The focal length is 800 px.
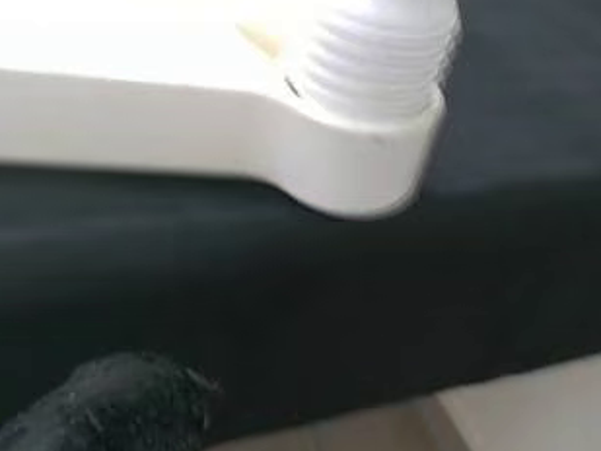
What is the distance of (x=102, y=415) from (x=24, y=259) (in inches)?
6.10

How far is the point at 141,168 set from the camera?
250mm

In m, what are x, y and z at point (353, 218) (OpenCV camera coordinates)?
(0.017, -0.001, 0.251)

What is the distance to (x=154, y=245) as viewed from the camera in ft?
0.761

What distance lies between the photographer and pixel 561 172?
28.9 cm

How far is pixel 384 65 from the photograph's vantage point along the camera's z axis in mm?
221

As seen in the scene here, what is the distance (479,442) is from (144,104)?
0.804 meters

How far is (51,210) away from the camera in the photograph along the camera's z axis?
0.758 feet

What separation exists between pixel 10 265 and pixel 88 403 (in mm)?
154

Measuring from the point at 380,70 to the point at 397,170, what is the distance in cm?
3.4

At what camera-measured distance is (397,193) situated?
24.9 cm

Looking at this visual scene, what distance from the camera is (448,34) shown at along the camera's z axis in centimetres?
22.6

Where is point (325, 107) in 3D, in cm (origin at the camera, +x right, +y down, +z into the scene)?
(0.7, -3.3, 23.1)

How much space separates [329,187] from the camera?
242mm

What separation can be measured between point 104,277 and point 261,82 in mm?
73

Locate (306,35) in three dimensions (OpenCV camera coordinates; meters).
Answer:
(0.002, -0.052, 0.231)

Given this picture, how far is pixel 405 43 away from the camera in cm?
21.9
